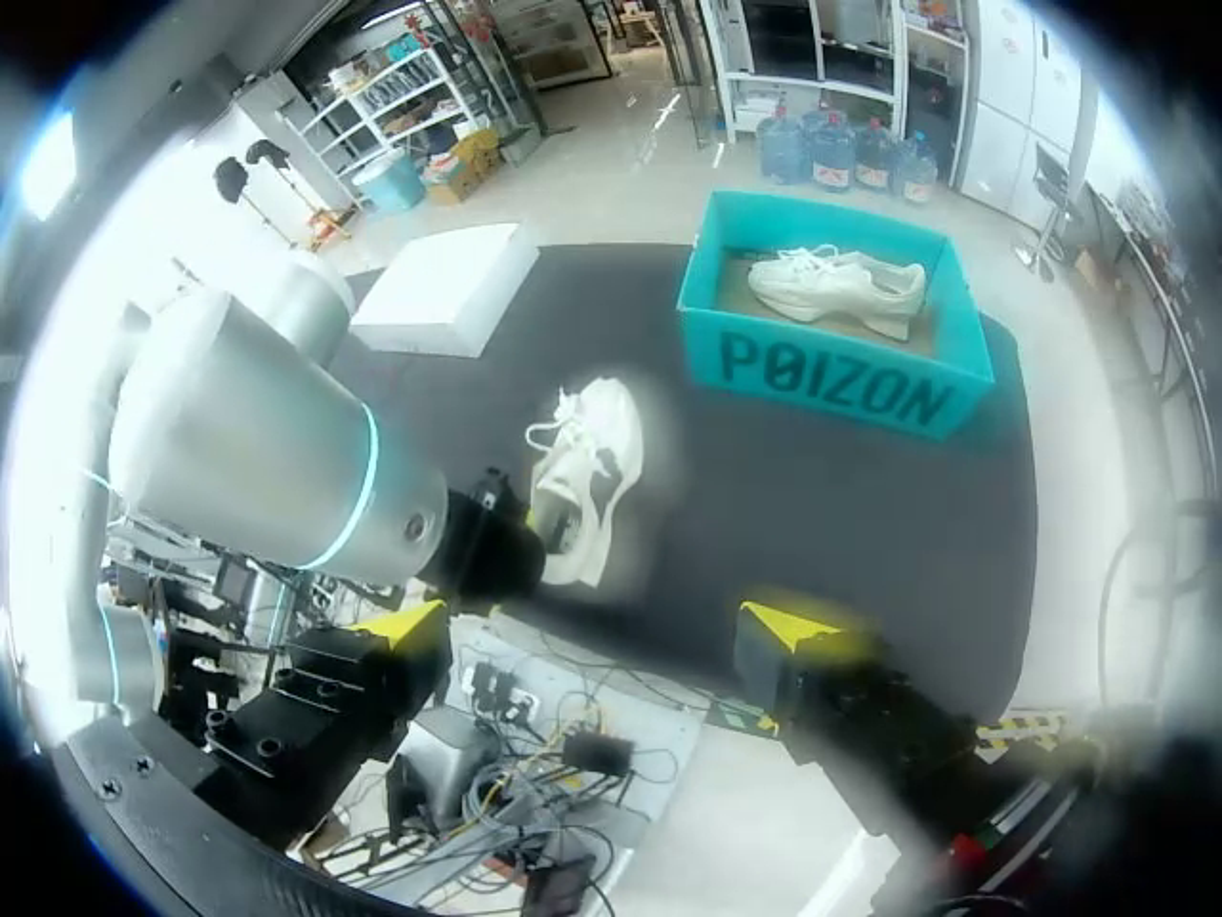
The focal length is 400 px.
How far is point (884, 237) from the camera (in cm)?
43.3
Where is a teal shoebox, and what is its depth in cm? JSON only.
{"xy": [919, 386], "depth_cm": 35.9}
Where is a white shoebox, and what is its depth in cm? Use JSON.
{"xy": [440, 300], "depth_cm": 67.9}
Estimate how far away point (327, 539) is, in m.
0.148
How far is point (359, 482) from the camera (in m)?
0.158
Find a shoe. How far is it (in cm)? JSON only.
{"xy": [592, 463], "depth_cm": 48.2}
